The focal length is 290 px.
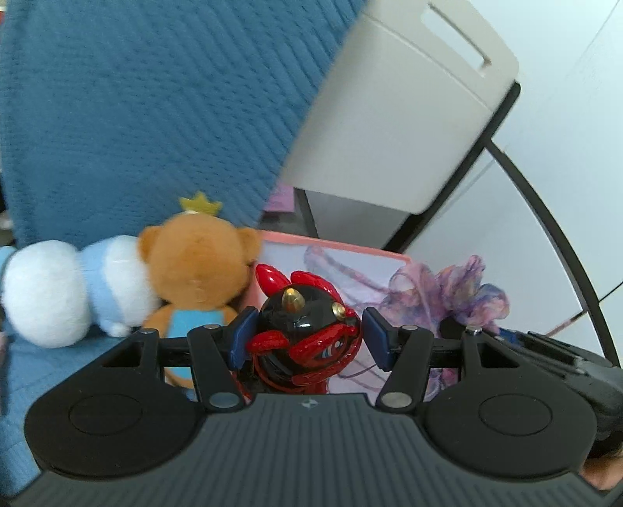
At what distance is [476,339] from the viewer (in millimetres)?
89

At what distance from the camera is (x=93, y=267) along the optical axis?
0.25 metres

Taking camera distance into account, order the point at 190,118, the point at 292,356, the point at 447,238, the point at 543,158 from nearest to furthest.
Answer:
the point at 292,356
the point at 190,118
the point at 543,158
the point at 447,238

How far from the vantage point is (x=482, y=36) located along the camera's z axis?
0.855 feet

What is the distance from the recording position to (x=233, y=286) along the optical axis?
305 millimetres

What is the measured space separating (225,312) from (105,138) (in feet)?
0.75

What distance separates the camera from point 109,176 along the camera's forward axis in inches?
9.78

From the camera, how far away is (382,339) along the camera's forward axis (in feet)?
0.36

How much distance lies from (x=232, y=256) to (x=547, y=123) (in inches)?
23.43

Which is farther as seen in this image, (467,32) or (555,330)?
(555,330)

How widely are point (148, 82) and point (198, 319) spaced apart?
0.24 m

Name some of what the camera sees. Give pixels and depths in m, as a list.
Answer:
- pink box (331, 244): 0.440 m
- blue cushion (136, 98): 0.201 m
- crown (202, 205): 0.302 m

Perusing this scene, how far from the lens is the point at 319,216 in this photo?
1084mm

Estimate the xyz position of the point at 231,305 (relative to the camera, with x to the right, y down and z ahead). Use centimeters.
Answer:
(-10.1, 6.6, 33.6)

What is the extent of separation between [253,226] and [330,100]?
17.0 centimetres

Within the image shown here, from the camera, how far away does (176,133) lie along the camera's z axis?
0.24 meters

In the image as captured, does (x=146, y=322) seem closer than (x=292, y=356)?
No

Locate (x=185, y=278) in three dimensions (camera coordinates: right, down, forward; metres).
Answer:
(-0.126, 0.027, 0.262)
